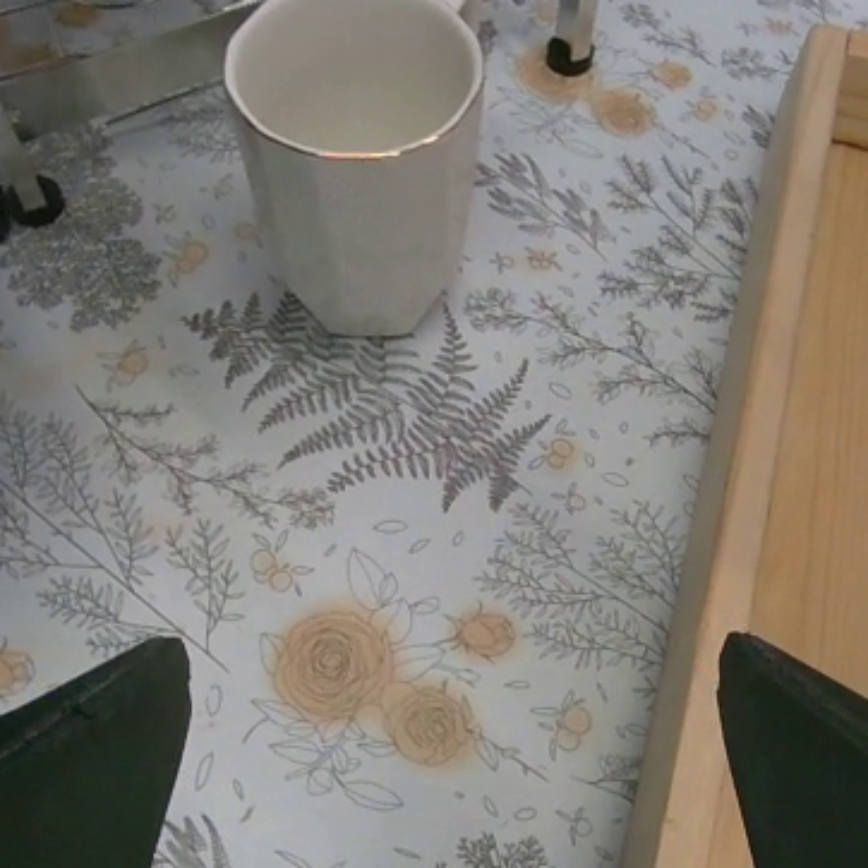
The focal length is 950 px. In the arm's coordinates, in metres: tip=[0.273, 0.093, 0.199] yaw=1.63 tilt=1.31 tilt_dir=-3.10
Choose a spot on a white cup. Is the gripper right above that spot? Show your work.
White cup: pixel (351, 73)
Where the gripper would land: (432, 830)
Error right in the picture ~ -0.035 m
Error up in the picture ~ 0.242 m
Picture right, in the arm's axes = (cos(yaw), sin(yaw)) = (cos(1.63), sin(1.63)) = (-0.059, 0.998)
Picture up, in the arm's axes = (-sin(yaw), cos(yaw)) = (-0.998, -0.059)
Move = error right * picture right + error up * picture up = -0.035 * (-0.059, 0.998) + 0.242 * (-0.998, -0.059) = (-0.239, -0.049) m
Target = tip + move = (0.273, 0.093) + (-0.239, -0.049) = (0.034, 0.044) m
Length of the move = sqrt((-0.239)**2 + (-0.049)**2) = 0.244 m
Lined up (within 0.02 m)? 0.244 >= 0.02, so no
